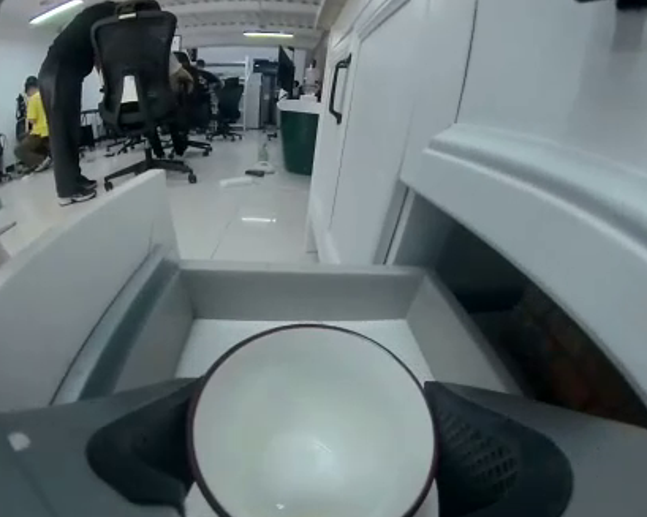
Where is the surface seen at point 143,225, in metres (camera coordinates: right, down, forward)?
(-0.141, -0.028, 0.161)

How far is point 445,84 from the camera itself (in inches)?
5.11

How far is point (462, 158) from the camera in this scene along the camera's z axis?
12.3 centimetres

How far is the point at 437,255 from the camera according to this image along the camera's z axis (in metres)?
0.234

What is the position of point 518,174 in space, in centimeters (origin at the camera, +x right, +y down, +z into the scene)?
(8.7, -3.9, 8.8)

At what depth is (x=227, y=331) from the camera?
196mm

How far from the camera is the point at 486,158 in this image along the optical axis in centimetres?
10.5

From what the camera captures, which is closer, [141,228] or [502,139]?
[502,139]

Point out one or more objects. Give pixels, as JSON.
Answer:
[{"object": "white cup", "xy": [309, 432]}, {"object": "open drawer", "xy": [285, 290]}]

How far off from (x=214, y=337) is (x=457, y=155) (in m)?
0.226

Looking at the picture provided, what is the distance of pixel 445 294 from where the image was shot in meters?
0.192

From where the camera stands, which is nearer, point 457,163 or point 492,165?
point 492,165

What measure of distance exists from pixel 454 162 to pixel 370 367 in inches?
4.92

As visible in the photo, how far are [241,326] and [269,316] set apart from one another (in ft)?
0.089

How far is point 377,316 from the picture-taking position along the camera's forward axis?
0.226 meters

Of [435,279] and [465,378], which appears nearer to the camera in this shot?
[465,378]

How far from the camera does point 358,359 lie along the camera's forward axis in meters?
0.084

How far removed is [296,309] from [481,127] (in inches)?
7.44
